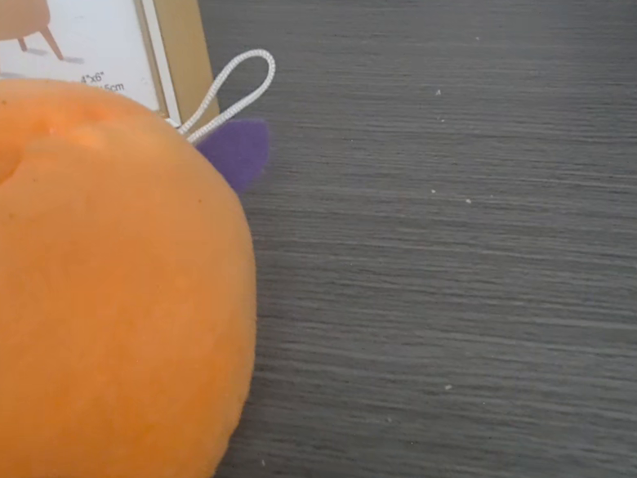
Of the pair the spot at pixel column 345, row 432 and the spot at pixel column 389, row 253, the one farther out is the spot at pixel column 389, row 253.
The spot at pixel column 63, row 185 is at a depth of 112 millimetres.
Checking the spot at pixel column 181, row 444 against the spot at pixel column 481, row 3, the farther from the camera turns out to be the spot at pixel column 481, row 3.
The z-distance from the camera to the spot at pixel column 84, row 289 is 107 millimetres.
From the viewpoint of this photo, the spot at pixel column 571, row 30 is 342 millimetres away.
